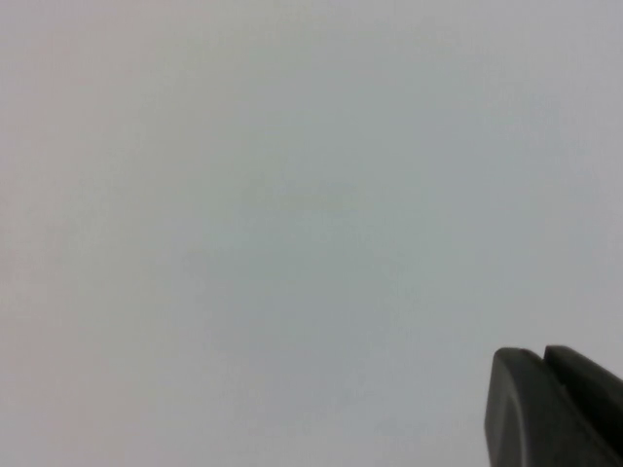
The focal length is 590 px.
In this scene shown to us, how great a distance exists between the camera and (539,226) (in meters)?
0.346

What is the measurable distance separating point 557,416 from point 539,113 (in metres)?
0.285

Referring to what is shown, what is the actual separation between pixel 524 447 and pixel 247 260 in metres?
0.285

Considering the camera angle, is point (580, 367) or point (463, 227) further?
point (463, 227)

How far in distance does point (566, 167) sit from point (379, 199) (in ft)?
0.352

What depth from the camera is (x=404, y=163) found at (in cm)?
34.0

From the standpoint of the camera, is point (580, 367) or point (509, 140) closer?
point (580, 367)

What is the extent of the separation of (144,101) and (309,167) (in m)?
0.101

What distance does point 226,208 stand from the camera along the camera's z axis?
1.145 feet

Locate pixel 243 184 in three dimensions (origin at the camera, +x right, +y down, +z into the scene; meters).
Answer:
(-0.038, -0.034, 0.345)

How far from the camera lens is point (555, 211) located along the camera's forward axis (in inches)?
13.53

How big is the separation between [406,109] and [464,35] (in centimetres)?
5.0

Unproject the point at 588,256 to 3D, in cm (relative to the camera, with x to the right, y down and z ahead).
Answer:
(16.5, 0.9, 34.8)

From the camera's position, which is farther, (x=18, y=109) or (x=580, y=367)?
(x=18, y=109)

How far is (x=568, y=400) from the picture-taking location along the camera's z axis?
3.50 inches

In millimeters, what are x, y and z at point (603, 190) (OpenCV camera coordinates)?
(169, -30, 341)

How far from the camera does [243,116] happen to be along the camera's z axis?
1.108ft

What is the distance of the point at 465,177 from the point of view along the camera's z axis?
1.118 ft

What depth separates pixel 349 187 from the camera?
34.3cm

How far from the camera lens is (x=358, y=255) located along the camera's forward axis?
0.352 meters

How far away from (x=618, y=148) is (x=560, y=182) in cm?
3.6
